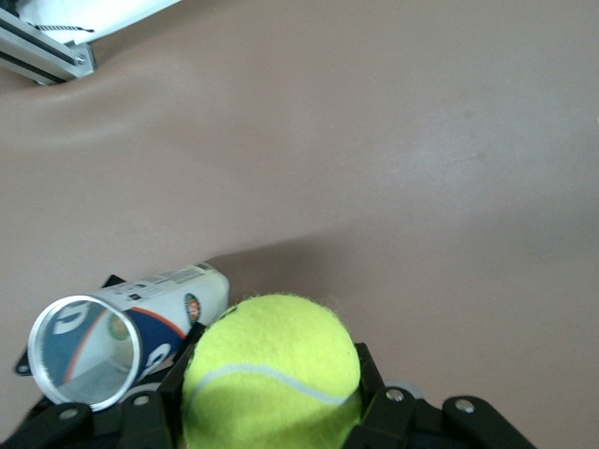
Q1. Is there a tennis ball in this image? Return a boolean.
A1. true

